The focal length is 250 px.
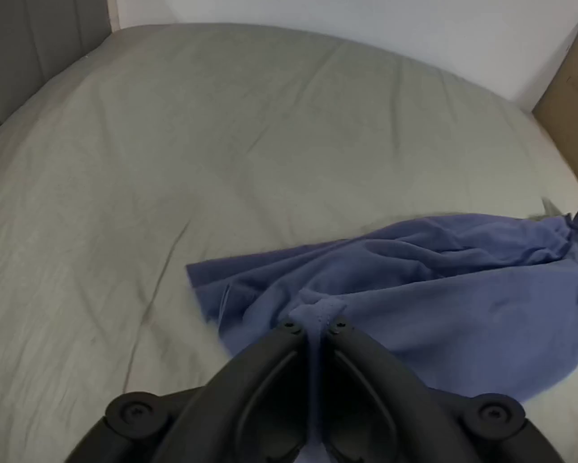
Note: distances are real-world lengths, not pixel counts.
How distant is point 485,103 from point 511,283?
22.61 inches

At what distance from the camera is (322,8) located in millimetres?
498

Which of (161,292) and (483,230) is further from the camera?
(483,230)

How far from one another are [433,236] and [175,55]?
53.8 centimetres

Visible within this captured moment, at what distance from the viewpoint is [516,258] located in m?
0.216

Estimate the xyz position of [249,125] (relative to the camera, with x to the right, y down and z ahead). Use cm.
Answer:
(-5.1, -12.8, 29.0)

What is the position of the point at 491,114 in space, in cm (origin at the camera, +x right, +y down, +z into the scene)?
(49.2, -27.6, 44.2)

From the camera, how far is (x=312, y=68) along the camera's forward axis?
1.310 ft

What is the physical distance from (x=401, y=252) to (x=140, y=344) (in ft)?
0.703

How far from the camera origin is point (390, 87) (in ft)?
1.316

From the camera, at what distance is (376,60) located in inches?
18.82

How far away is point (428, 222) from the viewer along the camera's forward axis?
0.220 meters

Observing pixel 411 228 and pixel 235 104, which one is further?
pixel 235 104

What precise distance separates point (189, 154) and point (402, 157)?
256 millimetres

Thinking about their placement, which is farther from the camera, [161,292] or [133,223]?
[133,223]

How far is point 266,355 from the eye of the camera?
7.9 centimetres

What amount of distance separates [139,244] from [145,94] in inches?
10.19

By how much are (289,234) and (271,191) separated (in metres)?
0.049

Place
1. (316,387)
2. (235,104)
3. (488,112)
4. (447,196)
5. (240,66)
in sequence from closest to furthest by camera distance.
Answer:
(316,387)
(447,196)
(235,104)
(240,66)
(488,112)

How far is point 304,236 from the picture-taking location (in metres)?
0.220

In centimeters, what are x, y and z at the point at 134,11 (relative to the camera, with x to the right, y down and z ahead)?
(-52.5, -66.8, 50.6)

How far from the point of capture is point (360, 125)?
1.041 ft

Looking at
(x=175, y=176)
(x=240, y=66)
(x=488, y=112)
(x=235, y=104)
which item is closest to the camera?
(x=175, y=176)
